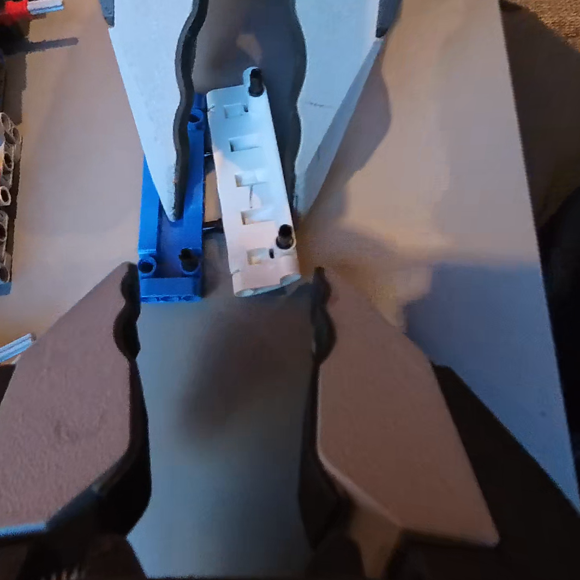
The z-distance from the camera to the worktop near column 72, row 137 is 0.18 m.
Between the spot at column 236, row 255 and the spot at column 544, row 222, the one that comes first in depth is the spot at column 236, row 255.
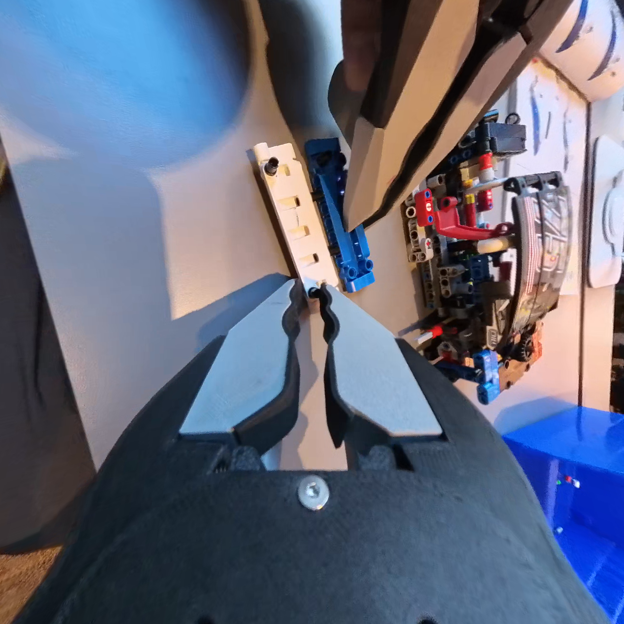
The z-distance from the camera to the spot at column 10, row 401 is 0.12 m.
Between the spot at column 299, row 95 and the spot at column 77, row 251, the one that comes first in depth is the spot at column 77, row 251.
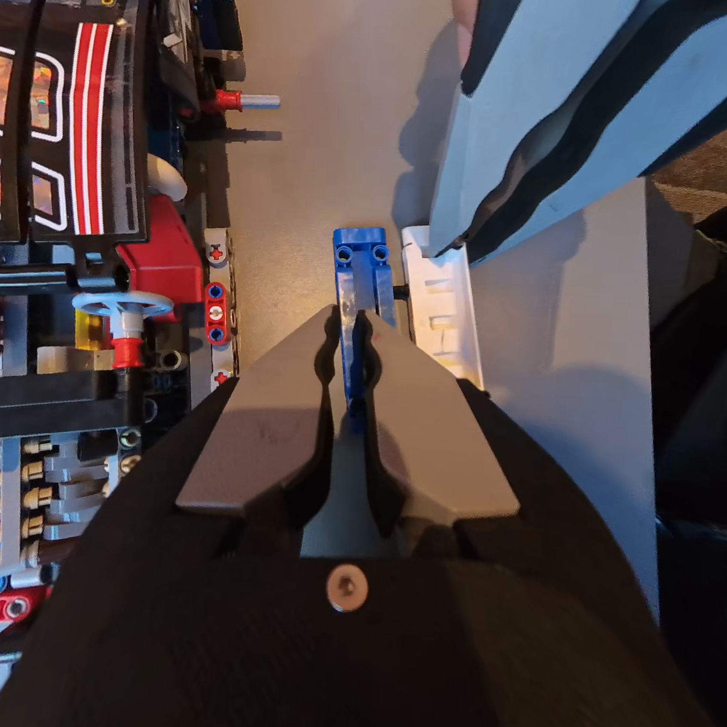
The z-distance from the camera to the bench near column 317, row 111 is 0.16 m.
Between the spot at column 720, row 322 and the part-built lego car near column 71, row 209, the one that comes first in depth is the part-built lego car near column 71, row 209.
